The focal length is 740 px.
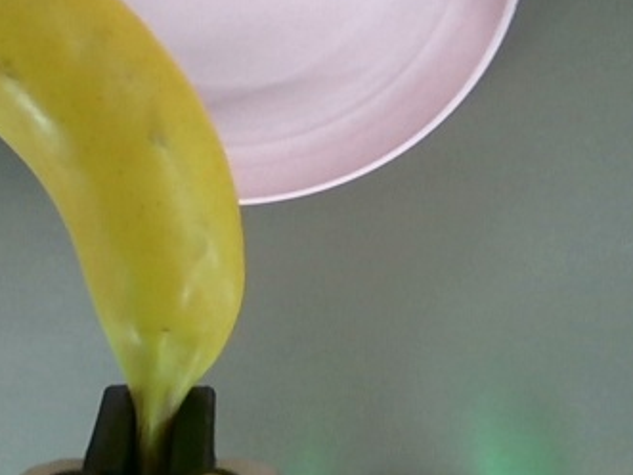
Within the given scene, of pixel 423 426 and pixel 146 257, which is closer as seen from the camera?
pixel 146 257

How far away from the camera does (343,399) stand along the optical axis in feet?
1.487

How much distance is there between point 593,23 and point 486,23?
0.047m

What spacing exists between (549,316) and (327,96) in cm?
17.7

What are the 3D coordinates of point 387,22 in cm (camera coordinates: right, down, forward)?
(2.4, -7.3, 24.9)

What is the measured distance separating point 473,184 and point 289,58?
0.323ft

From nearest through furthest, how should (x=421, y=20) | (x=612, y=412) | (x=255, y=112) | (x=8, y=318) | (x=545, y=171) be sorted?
(x=421, y=20)
(x=255, y=112)
(x=545, y=171)
(x=8, y=318)
(x=612, y=412)

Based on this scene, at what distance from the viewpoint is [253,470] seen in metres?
0.143

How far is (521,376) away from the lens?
42.5cm

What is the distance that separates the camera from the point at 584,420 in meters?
0.457

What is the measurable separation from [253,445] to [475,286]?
0.706 ft

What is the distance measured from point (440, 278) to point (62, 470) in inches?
10.18

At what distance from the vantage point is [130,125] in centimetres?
11.7

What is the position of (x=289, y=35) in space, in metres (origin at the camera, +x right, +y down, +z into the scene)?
(-0.009, -0.071, 0.255)

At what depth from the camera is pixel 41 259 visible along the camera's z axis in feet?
1.184

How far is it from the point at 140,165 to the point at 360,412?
367 mm

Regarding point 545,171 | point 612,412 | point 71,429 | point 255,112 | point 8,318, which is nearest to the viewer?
point 255,112

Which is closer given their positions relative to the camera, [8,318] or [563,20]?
[563,20]

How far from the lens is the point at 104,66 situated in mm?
114

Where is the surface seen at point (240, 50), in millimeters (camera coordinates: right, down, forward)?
(-27, -67, 260)

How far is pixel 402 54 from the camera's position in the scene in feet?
0.839

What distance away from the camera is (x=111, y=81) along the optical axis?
0.376ft

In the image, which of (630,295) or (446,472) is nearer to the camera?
(630,295)
